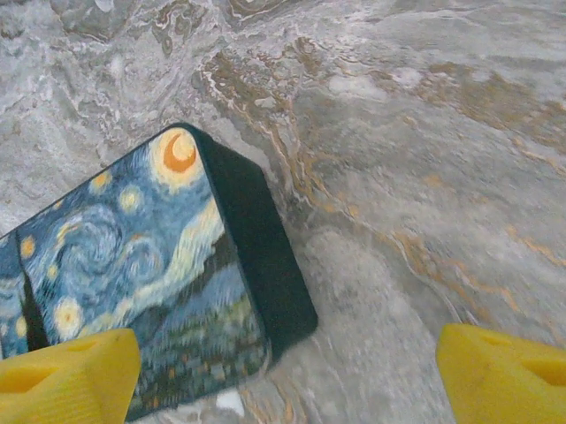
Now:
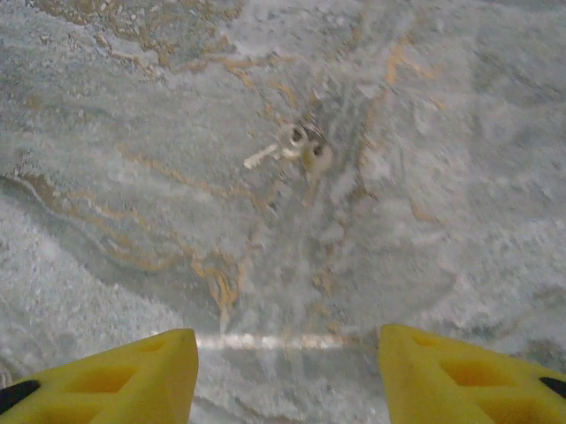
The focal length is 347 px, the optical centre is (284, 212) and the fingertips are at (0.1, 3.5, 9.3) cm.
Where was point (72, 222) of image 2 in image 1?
[432, 285]
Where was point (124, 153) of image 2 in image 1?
[511, 235]
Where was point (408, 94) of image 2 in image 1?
out of view
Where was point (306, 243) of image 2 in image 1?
out of view
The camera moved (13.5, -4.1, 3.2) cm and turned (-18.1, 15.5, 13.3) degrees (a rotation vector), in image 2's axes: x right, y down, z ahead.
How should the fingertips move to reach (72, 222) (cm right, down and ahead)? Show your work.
In image 1: (432, 285)
Lens distortion: small
Corrected for the turn = (432, 285) rotated by (18.1, -15.5, -13.3) degrees = (329, 150)
Shift in x = 329 - 72 = 257 px
Pixels from centre = 329 - 284 = 45 px
Depth = (focal length × move right - pixels from centre × move ahead) / shift = (347 × 13.5 - 45 × 3.2) / 257 = (4684.5 - 144) / 257 = 4540.5 / 257 = 17.7 cm
Right of the camera ≈ -11.0 cm
Down from the camera ≈ 0.5 cm
From the fingertips = (right, down, depth) - fingertips = (-11.0, 0.5, 17.7) - (0.1, 3.5, 9.3) = (-11.1, -3.0, 8.4) cm
If I closed now, would that point be between the fingertips? no
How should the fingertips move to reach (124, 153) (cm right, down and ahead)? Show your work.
In image 1: (511, 235)
Lens distortion: small
Corrected for the turn = (511, 235) rotated by (18.1, -15.5, -13.3) degrees = (389, 89)
Shift in x = 389 - 124 = 265 px
Pixels from centre = 389 - 284 = 105 px
Depth = (focal length × move right - pixels from centre × move ahead) / shift = (347 × 13.5 - 105 × 3.2) / 265 = (4684.5 - 336) / 265 = 4348.5 / 265 = 16.4 cm
Right of the camera = (x - centre x) × depth / focal length = (124 - 284) × 16.4 / 347 = -7.6 cm
Down from the camera = (y - centre y) × depth / focal length = (153 - 212) × 16.4 / 347 = -2.8 cm
From the fingertips = (right, down, depth) - fingertips = (-7.6, -2.8, 16.4) - (0.1, 3.5, 9.3) = (-7.7, -6.3, 7.1) cm
If I closed now, would that point be between the fingertips? no
